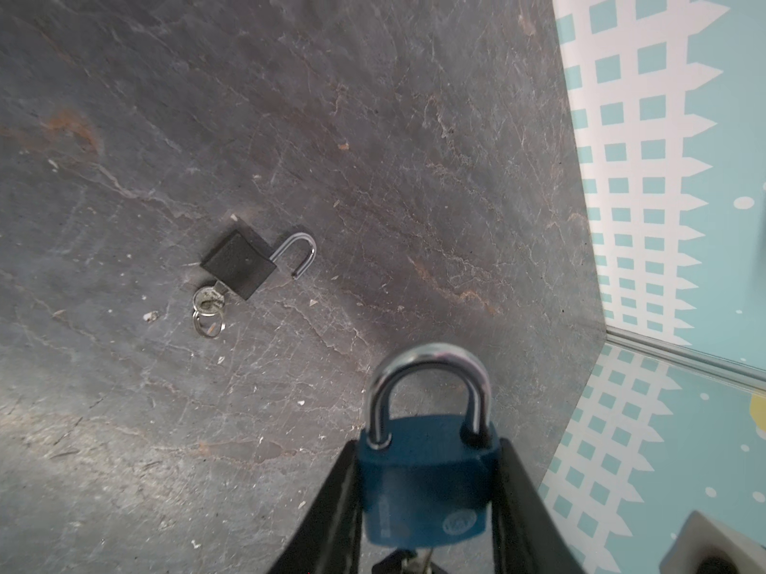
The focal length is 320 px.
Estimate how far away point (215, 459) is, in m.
0.218
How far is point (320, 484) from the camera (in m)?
0.281
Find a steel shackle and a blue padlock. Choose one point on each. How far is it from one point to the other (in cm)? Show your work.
Steel shackle: at (434, 355), depth ≈ 7.7 cm
Blue padlock: at (428, 459), depth ≈ 7.9 cm
Gap in the image plane ≈ 2.4 cm
Depth gap = 7.9 - 7.7 = 0.2 cm
Distance = √(gap in the image plane² + depth gap²) = √(2.4² + 0.2²) = 2.4 cm
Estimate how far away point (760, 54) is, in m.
0.345
